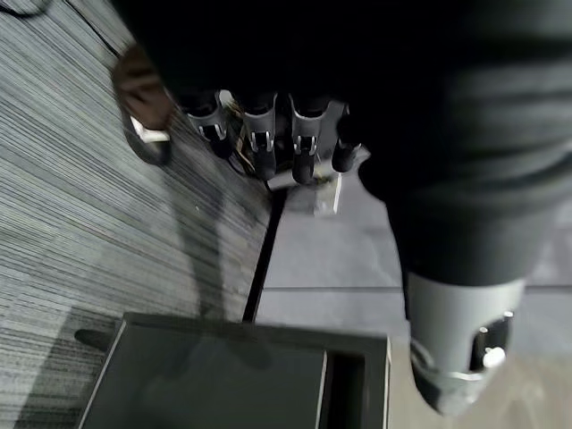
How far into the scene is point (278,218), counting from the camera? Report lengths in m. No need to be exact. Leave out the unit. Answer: 1.01
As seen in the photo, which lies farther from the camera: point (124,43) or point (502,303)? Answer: point (124,43)
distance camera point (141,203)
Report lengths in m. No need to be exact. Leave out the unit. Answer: 0.66
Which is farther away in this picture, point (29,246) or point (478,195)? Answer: point (29,246)
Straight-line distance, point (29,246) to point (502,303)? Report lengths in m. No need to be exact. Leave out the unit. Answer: 0.67
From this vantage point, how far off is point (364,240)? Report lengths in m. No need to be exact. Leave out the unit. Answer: 0.79
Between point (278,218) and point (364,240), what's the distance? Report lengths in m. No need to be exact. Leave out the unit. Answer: 0.34
